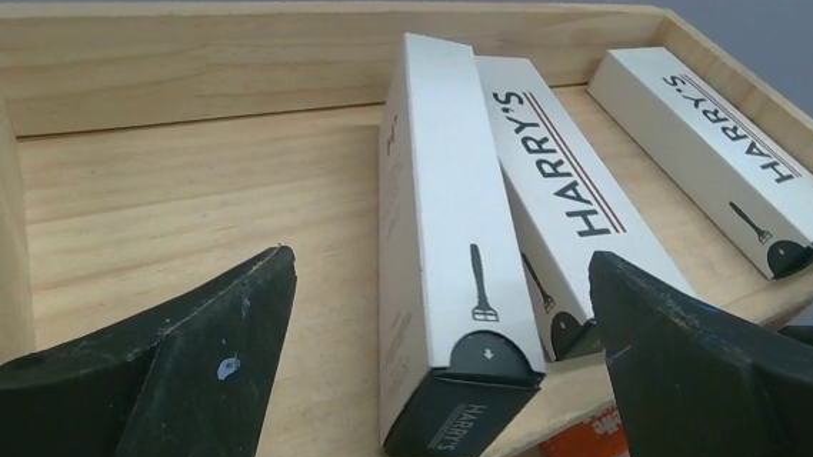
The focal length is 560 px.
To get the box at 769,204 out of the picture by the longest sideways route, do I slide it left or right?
left
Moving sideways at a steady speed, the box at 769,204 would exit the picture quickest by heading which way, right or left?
right
